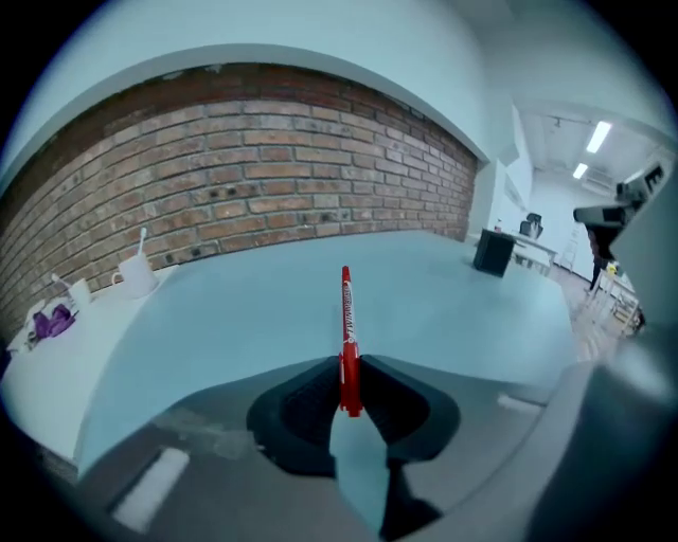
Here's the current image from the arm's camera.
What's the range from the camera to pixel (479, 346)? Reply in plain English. Its depth is about 6.7 inches.
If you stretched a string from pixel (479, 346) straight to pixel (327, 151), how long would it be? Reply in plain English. Somewhere around 27.9 inches.
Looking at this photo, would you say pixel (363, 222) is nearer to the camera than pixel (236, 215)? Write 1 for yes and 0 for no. 0
